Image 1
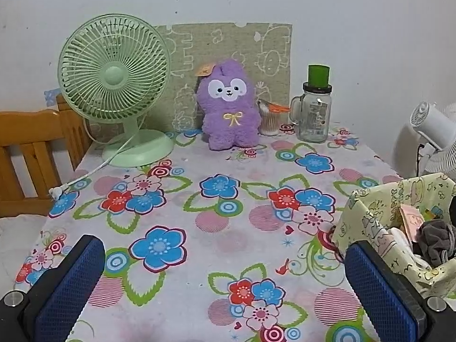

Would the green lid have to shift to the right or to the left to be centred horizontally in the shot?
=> left
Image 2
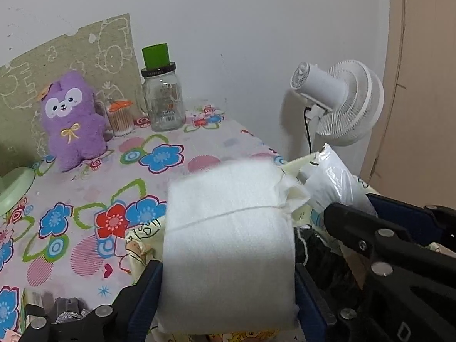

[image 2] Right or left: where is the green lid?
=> left
